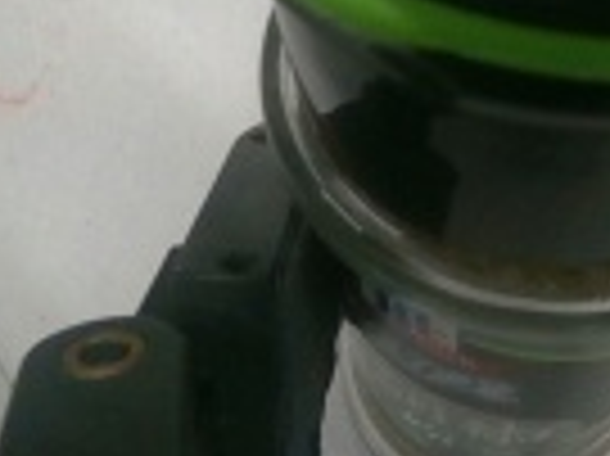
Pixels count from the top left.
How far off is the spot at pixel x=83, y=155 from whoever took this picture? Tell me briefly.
Somewhere near 164mm.
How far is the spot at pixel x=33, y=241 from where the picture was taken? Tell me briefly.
Estimated at 159mm.
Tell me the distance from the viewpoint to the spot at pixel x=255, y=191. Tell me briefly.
The spot at pixel x=255, y=191 sits about 82mm away.
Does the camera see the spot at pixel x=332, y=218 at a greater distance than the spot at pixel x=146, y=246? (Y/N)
N
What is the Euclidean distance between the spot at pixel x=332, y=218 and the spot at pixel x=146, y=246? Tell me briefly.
Around 98mm.
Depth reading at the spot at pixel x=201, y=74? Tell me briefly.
169mm or so.
